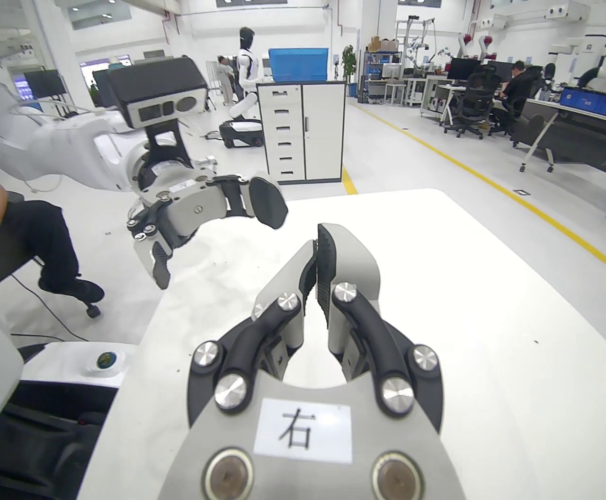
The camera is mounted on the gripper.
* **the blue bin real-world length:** 50 cm
